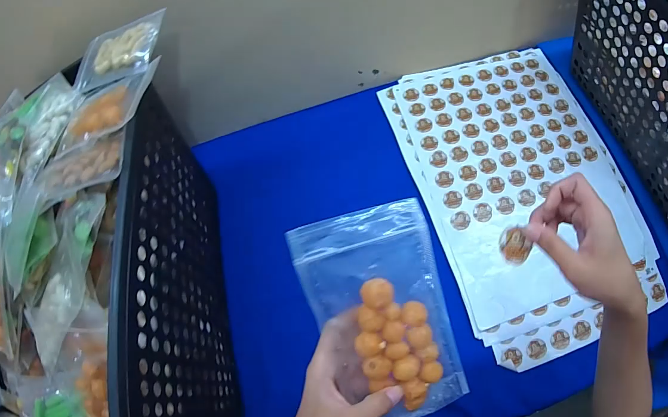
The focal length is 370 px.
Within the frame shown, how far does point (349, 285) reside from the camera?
0.250 m

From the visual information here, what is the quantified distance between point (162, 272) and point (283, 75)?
0.422 m

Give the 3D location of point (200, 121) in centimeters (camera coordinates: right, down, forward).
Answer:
(-26.8, -16.5, 68.1)

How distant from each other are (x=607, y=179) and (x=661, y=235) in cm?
14.4

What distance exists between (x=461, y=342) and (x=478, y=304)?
60 mm

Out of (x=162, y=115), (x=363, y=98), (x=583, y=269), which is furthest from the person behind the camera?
(x=363, y=98)

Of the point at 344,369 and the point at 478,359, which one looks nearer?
the point at 344,369

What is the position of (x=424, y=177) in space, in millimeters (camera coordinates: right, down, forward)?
(148, -50, 590)

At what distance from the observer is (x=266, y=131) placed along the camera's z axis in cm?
71.9

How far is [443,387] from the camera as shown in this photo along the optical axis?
0.256 meters

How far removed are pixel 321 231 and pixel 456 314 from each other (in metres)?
0.328

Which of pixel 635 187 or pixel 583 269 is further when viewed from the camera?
pixel 635 187

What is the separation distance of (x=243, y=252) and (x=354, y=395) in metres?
0.415

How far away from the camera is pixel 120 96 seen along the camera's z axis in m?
0.351

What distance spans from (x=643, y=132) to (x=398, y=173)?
0.417 meters

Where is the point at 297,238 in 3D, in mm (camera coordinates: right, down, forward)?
(-26, 21, 258)

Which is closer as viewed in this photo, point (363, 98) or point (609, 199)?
point (609, 199)

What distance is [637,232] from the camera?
1.462ft

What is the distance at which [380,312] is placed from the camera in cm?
24.9

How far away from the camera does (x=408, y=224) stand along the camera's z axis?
0.260 m

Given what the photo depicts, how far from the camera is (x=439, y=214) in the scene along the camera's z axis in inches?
22.03

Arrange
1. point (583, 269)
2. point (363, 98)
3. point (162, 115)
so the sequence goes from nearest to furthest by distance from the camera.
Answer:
1. point (583, 269)
2. point (162, 115)
3. point (363, 98)

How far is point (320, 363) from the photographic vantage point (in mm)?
254
